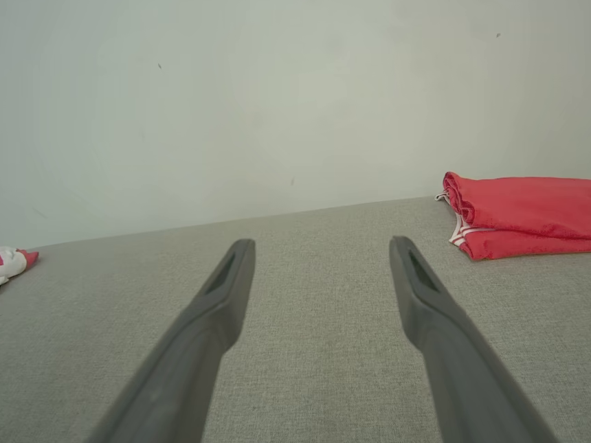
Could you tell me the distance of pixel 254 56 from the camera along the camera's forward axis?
0.59 metres

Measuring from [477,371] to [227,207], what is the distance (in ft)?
2.21

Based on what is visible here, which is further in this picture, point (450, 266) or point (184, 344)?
point (450, 266)

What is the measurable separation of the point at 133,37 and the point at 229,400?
0.62 metres

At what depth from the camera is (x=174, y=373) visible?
0.216ft

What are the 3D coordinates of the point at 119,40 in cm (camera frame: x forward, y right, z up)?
(62.2, -30.1, 31.1)

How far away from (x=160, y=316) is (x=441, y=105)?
0.53m

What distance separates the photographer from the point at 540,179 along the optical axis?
1.292ft

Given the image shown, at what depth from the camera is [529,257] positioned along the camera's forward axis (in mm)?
292

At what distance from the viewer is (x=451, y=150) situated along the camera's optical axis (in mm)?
585

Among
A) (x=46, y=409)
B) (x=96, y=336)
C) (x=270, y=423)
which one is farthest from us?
(x=96, y=336)

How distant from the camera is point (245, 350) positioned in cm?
27.1

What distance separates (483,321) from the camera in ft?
0.79

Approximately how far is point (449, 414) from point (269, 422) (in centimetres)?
18.5

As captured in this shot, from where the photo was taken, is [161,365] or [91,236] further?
[91,236]

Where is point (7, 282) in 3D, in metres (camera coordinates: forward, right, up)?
(0.499, -0.400, -0.086)

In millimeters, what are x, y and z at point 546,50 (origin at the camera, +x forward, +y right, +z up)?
(497, 399, 275)

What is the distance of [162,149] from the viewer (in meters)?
0.69

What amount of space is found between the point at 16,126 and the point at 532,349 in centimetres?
92.6

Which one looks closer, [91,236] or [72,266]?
[72,266]

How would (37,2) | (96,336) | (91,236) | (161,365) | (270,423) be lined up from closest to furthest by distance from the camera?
(161,365) → (270,423) → (96,336) → (37,2) → (91,236)

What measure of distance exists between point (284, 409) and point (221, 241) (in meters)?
0.27

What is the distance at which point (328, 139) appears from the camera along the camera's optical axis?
62.0 cm
